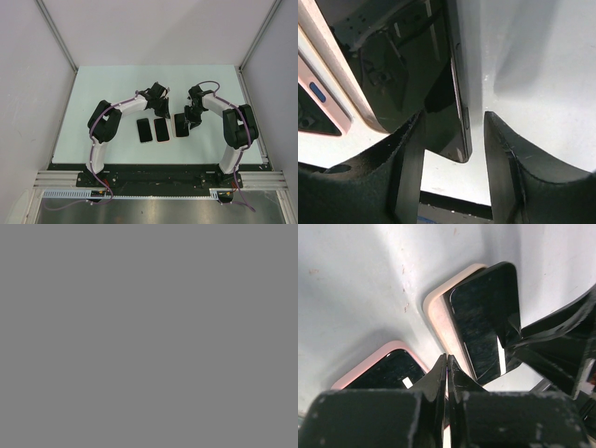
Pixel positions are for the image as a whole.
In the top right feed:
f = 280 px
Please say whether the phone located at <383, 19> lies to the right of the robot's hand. no
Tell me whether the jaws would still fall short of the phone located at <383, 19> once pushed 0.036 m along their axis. no
